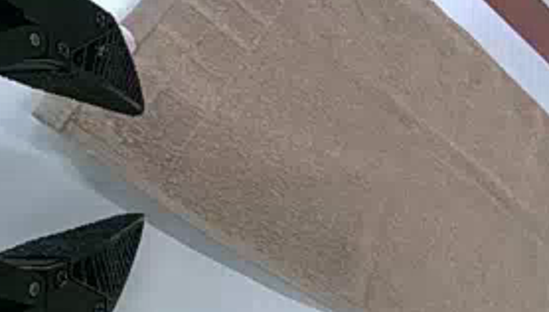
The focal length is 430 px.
Looking at this photo, what's the depth of point <70, 155>?
A: 0.22 m B: 0.14 m
-> A: 0.22 m
Is point <413, 62> farther from the camera than point <528, 70>, or is it the other way around?
A: point <528, 70> B: point <413, 62>
-> A: point <528, 70>
Please tell me the depth of point <439, 239> as seen from the camera.
A: 0.65 m B: 0.33 m
-> B: 0.33 m
Distance from point <70, 155> to point <457, 202>?
A: 0.62 m B: 0.29 m
-> B: 0.29 m
point <520, 113> vs point <342, 255>, which is further away
A: point <520, 113> B: point <342, 255>
-> A: point <520, 113>
What distance separates point <439, 239> from point <413, 62>?
A: 0.34 m B: 0.23 m C: 0.16 m
-> C: 0.16 m
Straight-line distance, point <528, 70> to point <342, 255>?
A: 0.38 m B: 1.73 m C: 0.81 m
-> A: 0.38 m
Is point <457, 202> at less than 0.2 m from the camera?
A: Yes B: No
-> B: No
